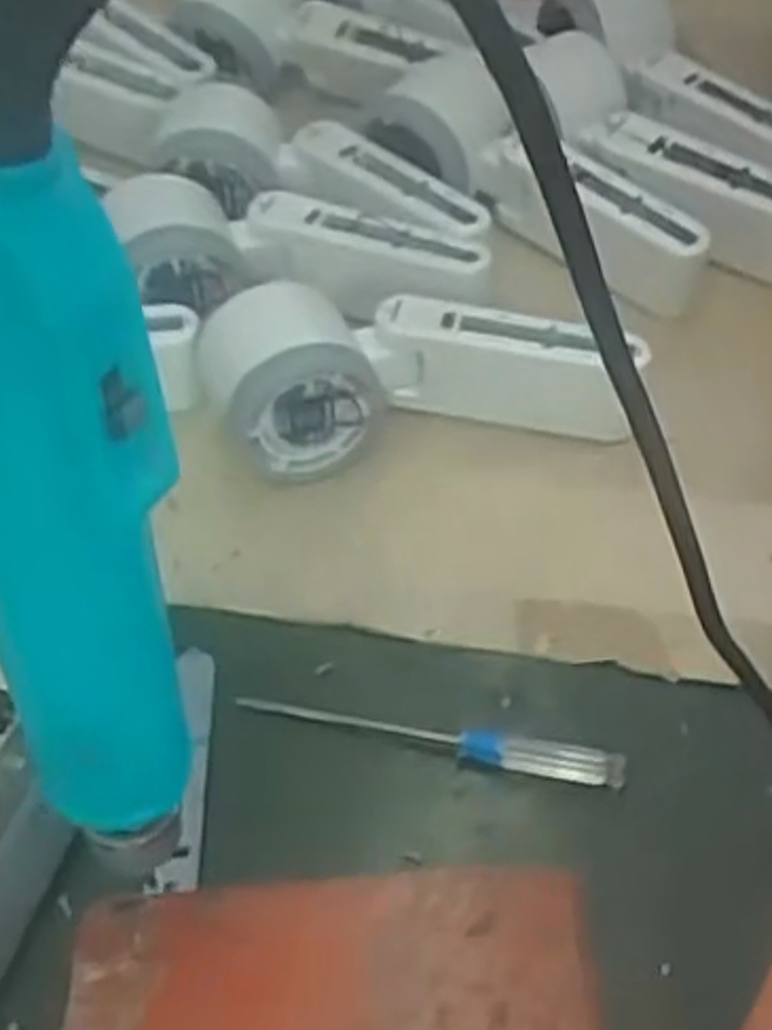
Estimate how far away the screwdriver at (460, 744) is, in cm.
38.3
